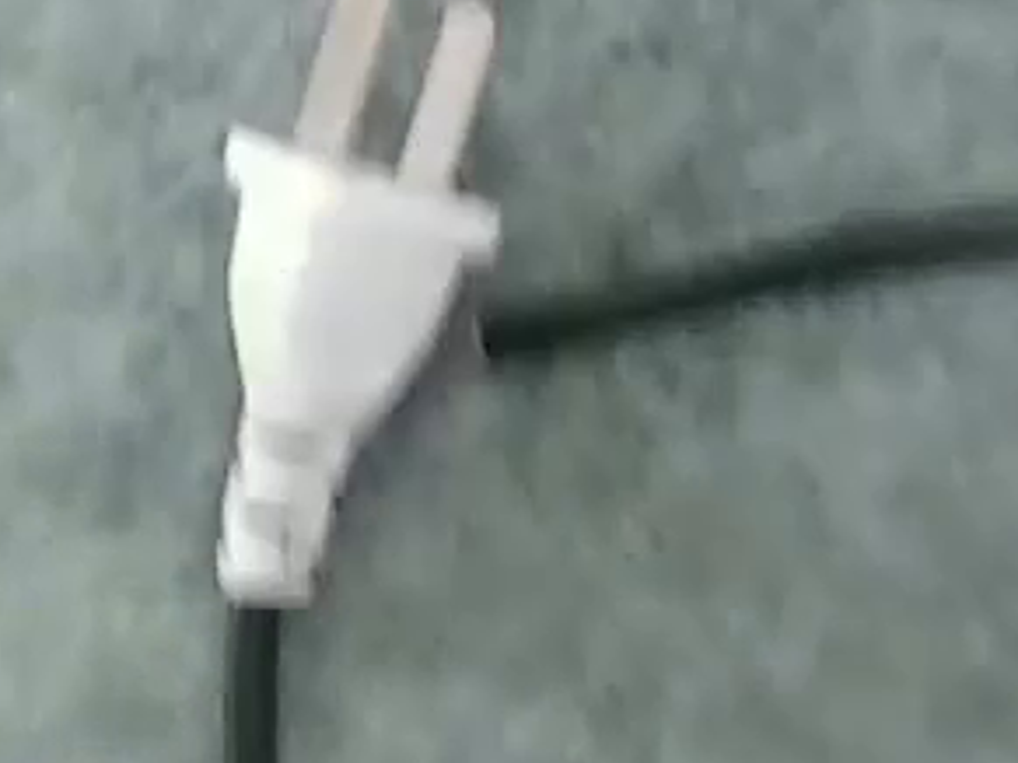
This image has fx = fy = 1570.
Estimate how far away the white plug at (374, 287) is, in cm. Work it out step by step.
Actual size: about 2.1 cm
Endpoints: (229, 284), (456, 290)
Apparent size = sqrt((456 - 229)^2 + (290 - 284)^2) = 227 px
Distance from the camera = focal length * actual size / apparent size = 1570 * 2.1 / 227 = 14.5 cm
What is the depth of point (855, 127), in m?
0.14
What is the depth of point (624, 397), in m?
0.15
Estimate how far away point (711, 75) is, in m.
0.15
